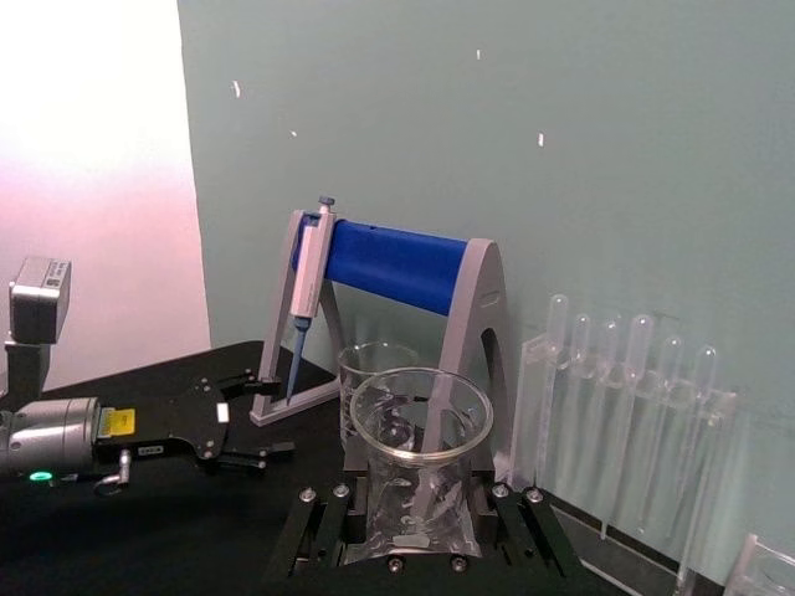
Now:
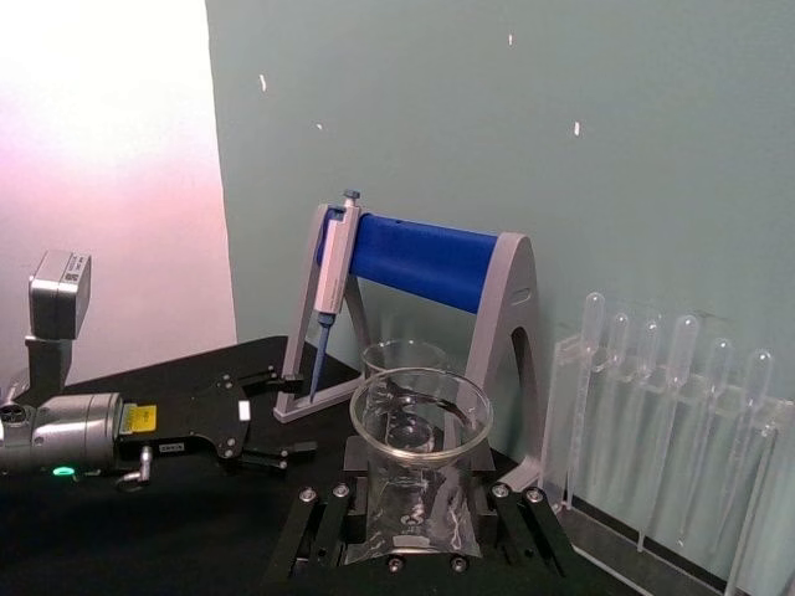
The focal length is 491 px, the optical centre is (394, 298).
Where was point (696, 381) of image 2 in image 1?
[651, 377]
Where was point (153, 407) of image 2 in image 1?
[131, 411]
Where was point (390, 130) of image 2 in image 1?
[364, 139]
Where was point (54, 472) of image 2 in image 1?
[31, 477]
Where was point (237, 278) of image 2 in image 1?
[212, 283]
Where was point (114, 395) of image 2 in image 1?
[92, 399]
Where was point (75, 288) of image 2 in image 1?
[56, 293]
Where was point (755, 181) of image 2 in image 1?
[701, 191]
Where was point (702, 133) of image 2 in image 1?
[653, 146]
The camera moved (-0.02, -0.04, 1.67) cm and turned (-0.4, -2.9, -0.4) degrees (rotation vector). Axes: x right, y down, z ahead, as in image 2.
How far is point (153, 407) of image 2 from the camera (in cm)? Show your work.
In image 1: (131, 411)
Lens distortion: small
Corrected for the turn = (131, 411) rotated by (0.4, 2.9, 0.4) degrees = (162, 403)
Disparity in x = 162 − 153 = 9 px, too small to triangulate
Estimated depth ≈ 38.6 cm
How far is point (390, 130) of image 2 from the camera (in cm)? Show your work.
In image 1: (364, 139)
Lens distortion: small
Corrected for the turn = (364, 139) rotated by (0.4, 2.9, 0.4) degrees = (390, 135)
Disparity in y = 135 − 130 = 5 px, too small to triangulate
Estimated depth ≈ 61.5 cm
